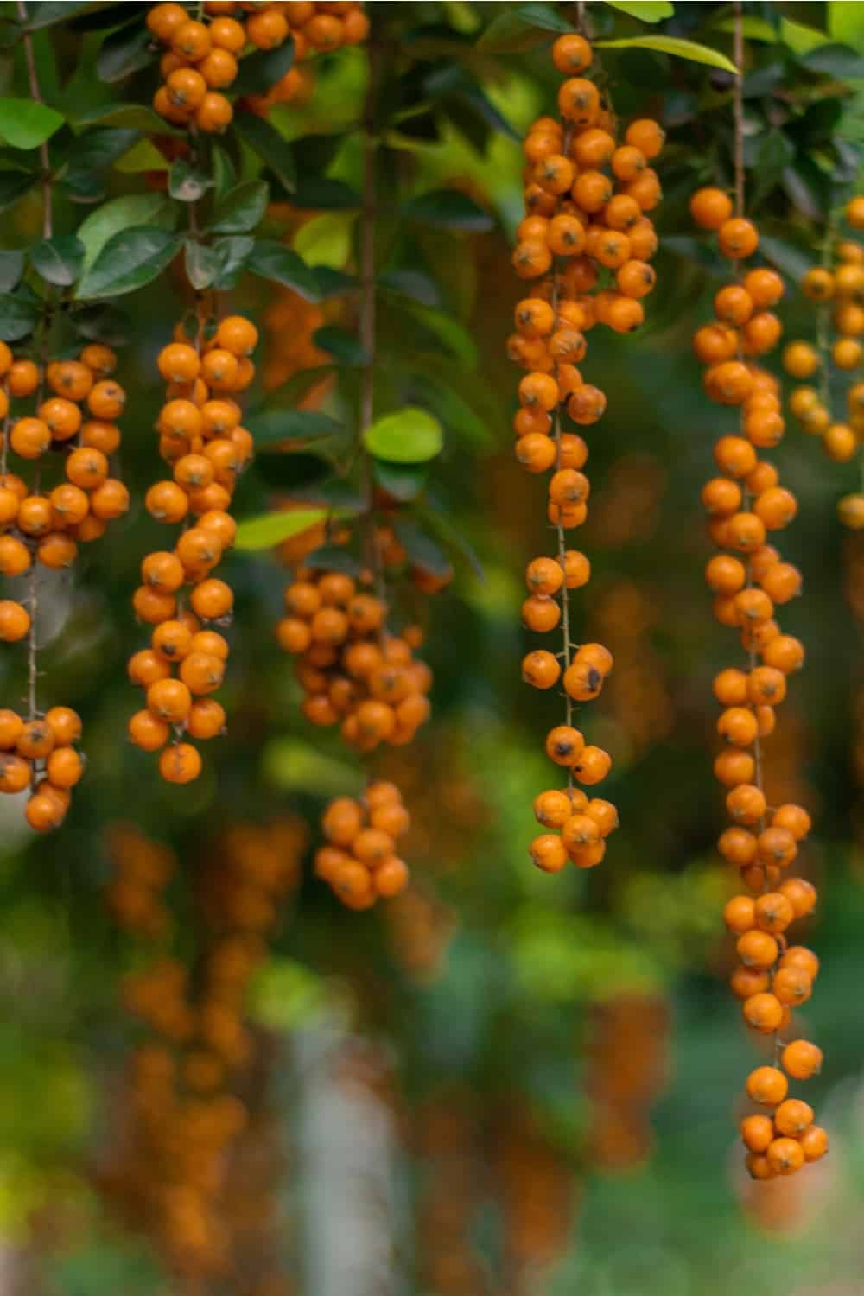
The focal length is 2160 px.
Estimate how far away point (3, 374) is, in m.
0.514
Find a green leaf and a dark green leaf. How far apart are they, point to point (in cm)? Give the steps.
Green leaf: pixel (674, 49), depth ≈ 51.8 cm
Dark green leaf: pixel (130, 262), depth ≈ 52.1 cm
Gap across the image ≈ 14.0 cm
Depth gap = 52.1 - 51.8 = 0.3 cm
Distance = sqrt(gap across the image^2 + depth gap^2) = sqrt(14.0^2 + 0.3^2) = 14.0 cm
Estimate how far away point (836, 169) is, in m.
0.580
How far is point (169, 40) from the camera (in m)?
0.516
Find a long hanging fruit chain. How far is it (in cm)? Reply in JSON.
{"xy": [763, 679], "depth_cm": 52.5}
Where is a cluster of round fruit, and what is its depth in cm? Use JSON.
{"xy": [196, 549], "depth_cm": 50.1}
